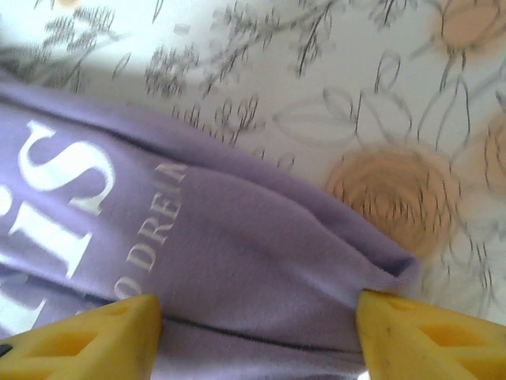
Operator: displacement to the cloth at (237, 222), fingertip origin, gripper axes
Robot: Left: 0.6 centimetres, then up: 2.4 centimetres, then forward: 1.1 centimetres
